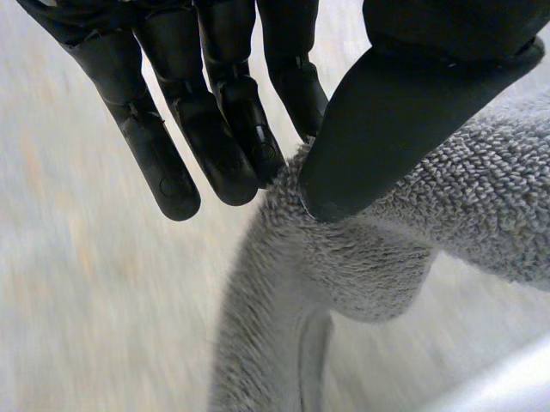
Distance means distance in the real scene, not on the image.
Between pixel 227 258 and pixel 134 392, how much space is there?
0.234m

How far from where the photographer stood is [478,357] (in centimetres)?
63.5

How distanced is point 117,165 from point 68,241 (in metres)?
0.142

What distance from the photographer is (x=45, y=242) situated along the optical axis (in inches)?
19.78

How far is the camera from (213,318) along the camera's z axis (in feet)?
1.760

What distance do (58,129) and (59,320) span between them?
0.304 m

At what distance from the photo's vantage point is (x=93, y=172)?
54.7 cm

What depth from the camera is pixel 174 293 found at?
53.0 centimetres

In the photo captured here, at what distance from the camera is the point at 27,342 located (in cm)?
46.4

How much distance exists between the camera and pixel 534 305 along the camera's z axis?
702 mm

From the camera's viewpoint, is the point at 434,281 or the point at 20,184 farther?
the point at 434,281

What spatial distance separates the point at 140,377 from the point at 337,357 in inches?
12.27

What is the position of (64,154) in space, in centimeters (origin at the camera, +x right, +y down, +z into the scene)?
(-34.3, -8.8, 54.2)

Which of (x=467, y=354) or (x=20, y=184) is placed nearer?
(x=20, y=184)

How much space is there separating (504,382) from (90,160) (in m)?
0.818

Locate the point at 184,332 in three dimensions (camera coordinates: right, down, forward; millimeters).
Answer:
(-141, 191, 518)

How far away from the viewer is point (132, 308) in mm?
509

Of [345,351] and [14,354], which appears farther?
[345,351]

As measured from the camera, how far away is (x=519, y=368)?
2.066 ft

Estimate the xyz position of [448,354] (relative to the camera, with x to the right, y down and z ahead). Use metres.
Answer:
(0.320, 0.270, 0.622)

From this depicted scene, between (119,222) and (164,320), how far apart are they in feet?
0.559
